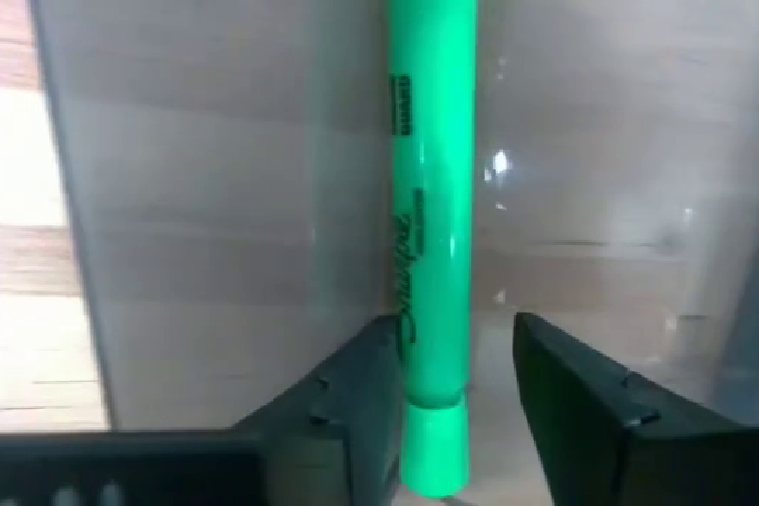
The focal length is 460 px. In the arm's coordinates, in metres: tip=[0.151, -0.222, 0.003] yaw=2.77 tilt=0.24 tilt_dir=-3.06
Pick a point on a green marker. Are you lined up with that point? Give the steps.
Green marker: pixel (432, 211)
Spot straight below the gripper: (460, 330)
Gap right in the image ~ -0.010 m
Gap up in the image ~ 0.031 m
Image right, in the arm's axes = (cos(yaw), sin(yaw)) = (cos(2.77), sin(2.77)) = (-0.932, 0.363)
Image up, in the arm's axes = (-sin(yaw), cos(yaw)) = (-0.363, -0.932)
Move = gap right * image right + gap up * image up = -0.010 * (-0.932, 0.363) + 0.031 * (-0.363, -0.932) = (-0.002, -0.033) m
Goal = tip + move = (0.151, -0.222) + (-0.002, -0.033) = (0.149, -0.255) m
Distance to move = sqrt((-0.002)**2 + (-0.033)**2) = 0.033 m
Lined up (within 0.02 m)? 0.033 >= 0.02, so no
